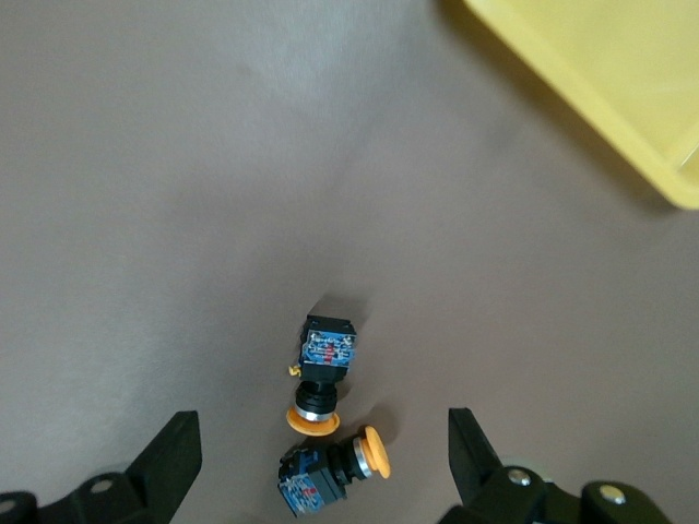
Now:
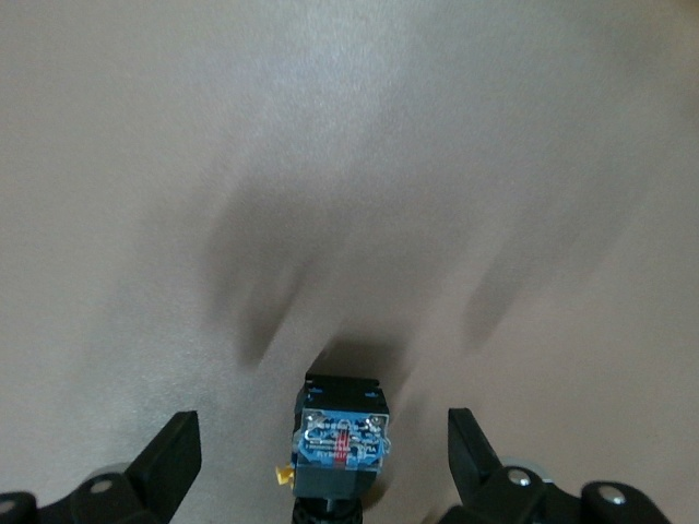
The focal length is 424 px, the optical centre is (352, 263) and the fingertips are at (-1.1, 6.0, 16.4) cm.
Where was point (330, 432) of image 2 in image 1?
[323, 344]
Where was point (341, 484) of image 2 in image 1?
[327, 374]
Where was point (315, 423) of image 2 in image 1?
[315, 338]
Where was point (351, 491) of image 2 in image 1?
[333, 378]
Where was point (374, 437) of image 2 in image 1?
[347, 347]
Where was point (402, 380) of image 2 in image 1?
[364, 320]
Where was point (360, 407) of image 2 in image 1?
[340, 331]
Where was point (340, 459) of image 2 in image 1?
[328, 359]
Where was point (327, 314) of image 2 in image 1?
[321, 279]
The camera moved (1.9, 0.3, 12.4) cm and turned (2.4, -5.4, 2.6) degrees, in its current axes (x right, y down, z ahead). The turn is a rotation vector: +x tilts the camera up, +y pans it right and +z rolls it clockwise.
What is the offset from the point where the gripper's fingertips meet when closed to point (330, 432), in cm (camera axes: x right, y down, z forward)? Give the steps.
In image 1: (323, 344)
Lens distortion: small
Without the rotation = (323, 344) rotated by (-2.4, 5.4, -2.6) degrees = (367, 363)
Disparity in y = 363 - 432 = -69 px
Pixels from centre = 363 - 263 = 100 px
Depth = (focal length * move down - pixels from centre * move ahead) / disparity = (424 * 0.3 - 100 * 12.4) / (-69) = (127.2 - 1240) / (-69) = -1112.8 / (-69) = 16.1 cm
Right of the camera = (x - centre x) * depth / focal length = (330 - 352) * 16.1 / 424 = -0.8 cm
Down from the camera = (y - centre y) * depth / focal length = (432 - 263) * 16.1 / 424 = 6.4 cm
From the fingertips = (right, down, depth) - fingertips = (-0.8, 6.4, 16.1) - (-1.1, 6.0, 16.4) = (0.3, 0.4, -0.3) cm
If I closed now, would that point be between the fingertips? yes
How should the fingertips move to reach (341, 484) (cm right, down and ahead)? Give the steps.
In image 1: (327, 374)
Lens distortion: small
Without the rotation = (327, 374) rotated by (-2.4, 5.4, -2.6) degrees = (372, 393)
Disparity in y = 393 - 484 = -91 px
Pixels from centre = 393 - 263 = 130 px
Depth = (focal length * move down - pixels from centre * move ahead) / disparity = (424 * 0.3 - 130 * 12.4) / (-91) = (127.2 - 1612) / (-91) = -1484.8 / (-91) = 16.3 cm
Right of the camera = (x - centre x) * depth / focal length = (341 - 352) * 16.3 / 424 = -0.4 cm
Down from the camera = (y - centre y) * depth / focal length = (484 - 263) * 16.3 / 424 = 8.5 cm
From the fingertips = (right, down, depth) - fingertips = (-0.4, 8.5, 16.3) - (-1.1, 6.0, 16.4) = (0.7, 2.5, -0.1) cm
If I closed now, would that point be between the fingertips? no
